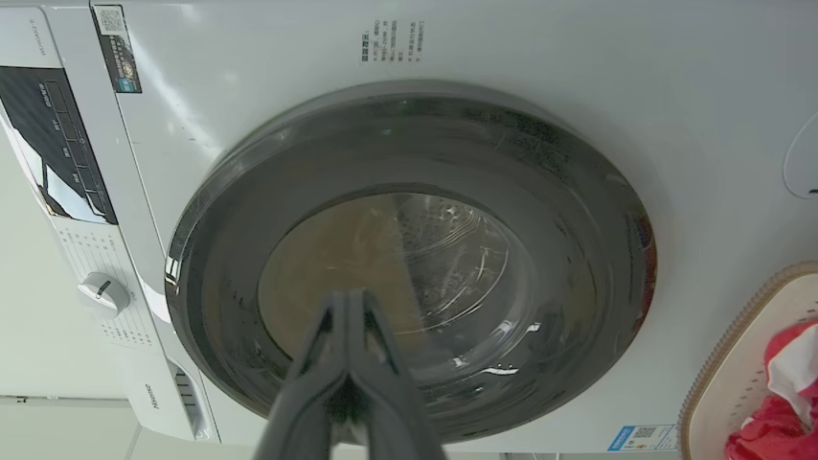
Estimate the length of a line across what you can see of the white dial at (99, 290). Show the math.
Real size ~ 5.2 cm
Endpoints: (86, 277), (120, 311)
Size in pixels = sqrt((120 - 86)**2 + (311 - 277)**2) = 48 px
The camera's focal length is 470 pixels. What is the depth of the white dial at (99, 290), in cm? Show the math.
Depth = focal length * real size / size in pixels = 470 * 5.2 / 48 = 50.9 cm
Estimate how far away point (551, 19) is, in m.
0.34
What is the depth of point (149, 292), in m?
0.54
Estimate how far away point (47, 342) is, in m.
1.43
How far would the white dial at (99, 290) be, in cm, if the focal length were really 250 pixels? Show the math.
Depth = focal length * real size / size in pixels = 250 * 5.2 / 48 = 27.1 cm
